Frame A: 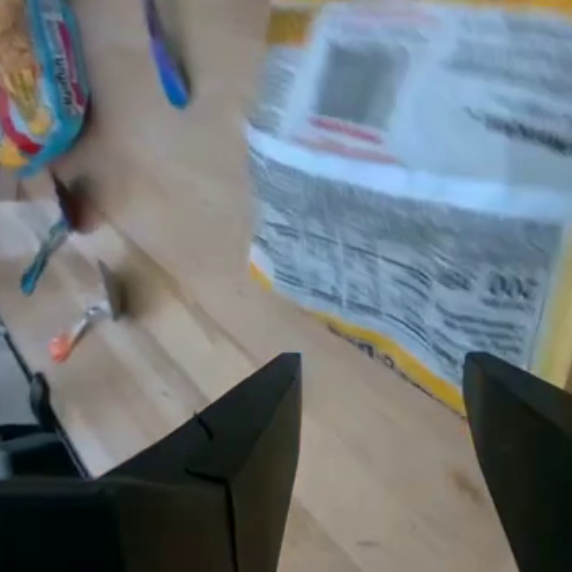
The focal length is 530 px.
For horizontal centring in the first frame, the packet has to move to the right.
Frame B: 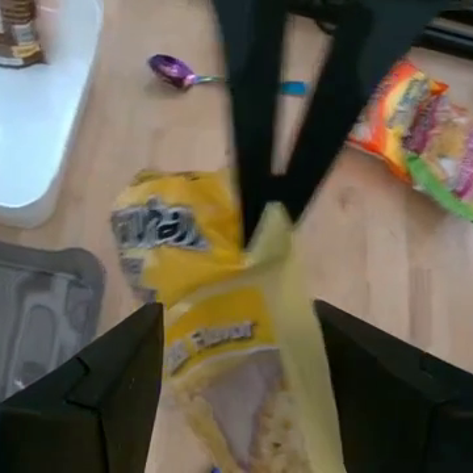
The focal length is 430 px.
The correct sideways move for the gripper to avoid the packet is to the left.
